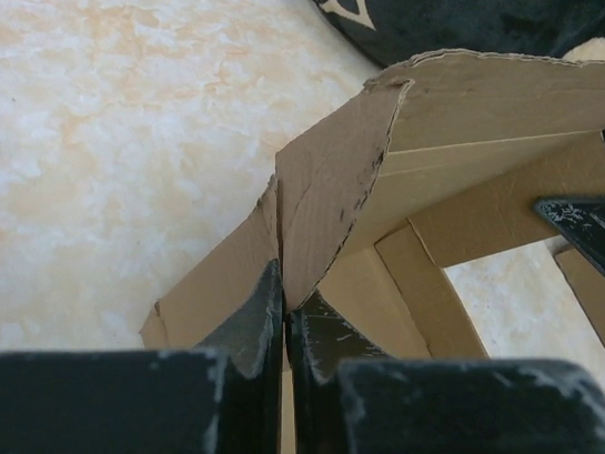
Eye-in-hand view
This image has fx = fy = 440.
Q1. Which is the more faraway one, the spot at <30, 321> or the spot at <235, 97>?
A1. the spot at <235, 97>

Q2. More than 70 cm between the camera and the spot at <483, 184>? Yes or no?
A2. no

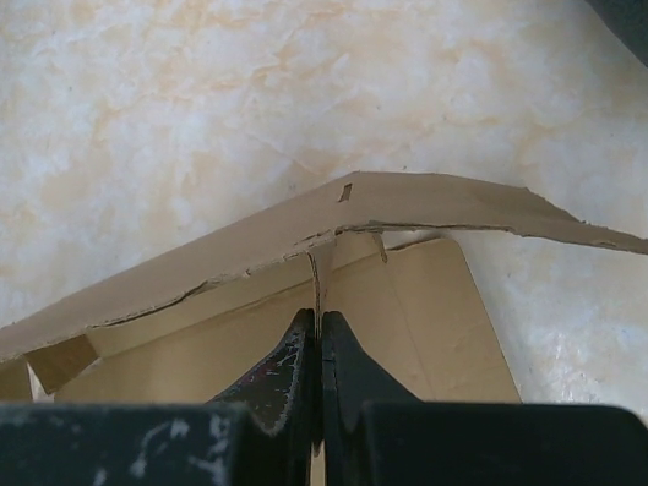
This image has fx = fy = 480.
Q3. Which is the more faraway one, the spot at <216, 66> or the spot at <551, 263>?
A3. the spot at <216, 66>

Q4. More than 61 cm between the camera and the spot at <348, 282>? Yes or no?
A4. no

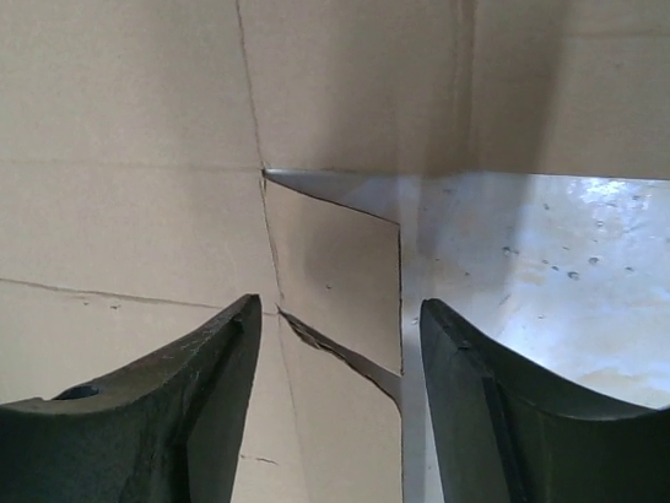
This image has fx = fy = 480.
Q5. Which is the more faraway one, the spot at <333, 138> or the spot at <614, 41>?
A5. the spot at <333, 138>

Q6. More than 10 cm between the camera and the spot at <477, 195>? Yes or no?
A6. yes

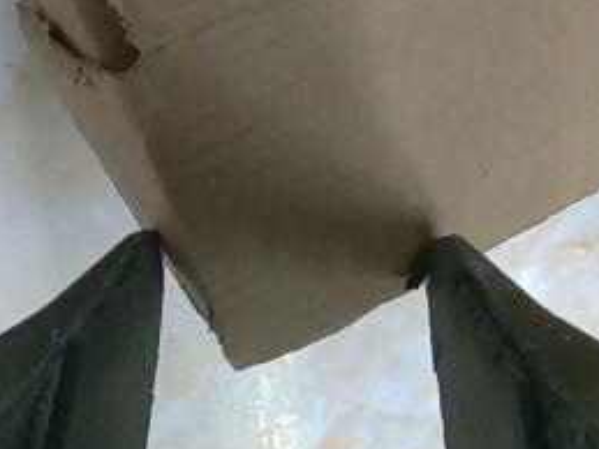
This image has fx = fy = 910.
Q7. Which is the more faraway one, the spot at <158, 165> or the spot at <292, 433>?
A7. the spot at <292, 433>

Q8. More than 20 cm between the camera and the spot at <126, 260>? Yes or no?
A8. no

